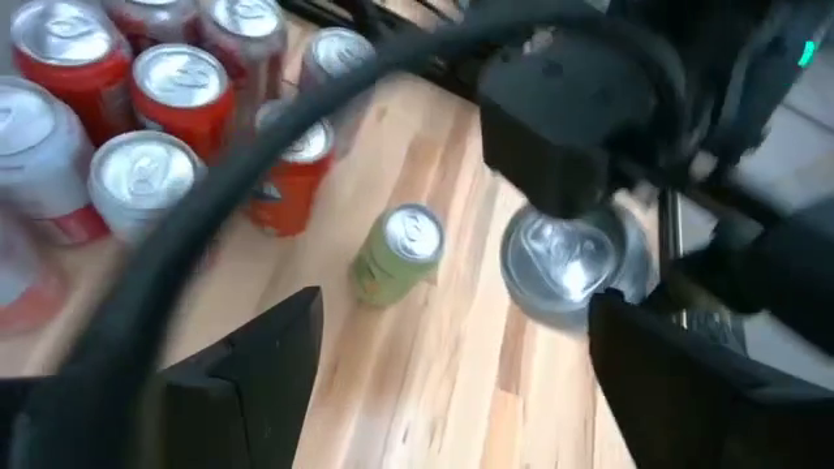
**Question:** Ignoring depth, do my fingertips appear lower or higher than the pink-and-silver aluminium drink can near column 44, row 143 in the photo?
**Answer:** lower

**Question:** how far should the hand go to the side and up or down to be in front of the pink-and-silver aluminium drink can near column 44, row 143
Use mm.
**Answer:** left: 228 mm; up: 22 mm

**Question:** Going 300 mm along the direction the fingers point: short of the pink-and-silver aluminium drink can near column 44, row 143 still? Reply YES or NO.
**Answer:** NO

